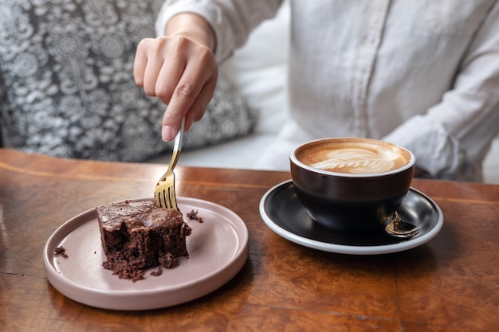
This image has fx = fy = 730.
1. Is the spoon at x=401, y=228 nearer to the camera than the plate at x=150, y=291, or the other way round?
The plate
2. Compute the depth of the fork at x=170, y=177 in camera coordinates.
26.7 inches
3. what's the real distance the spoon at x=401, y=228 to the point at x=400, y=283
2.9 inches
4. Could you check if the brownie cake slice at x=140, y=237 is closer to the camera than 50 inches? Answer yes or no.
Yes
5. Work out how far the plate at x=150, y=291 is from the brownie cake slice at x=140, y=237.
2.6 inches
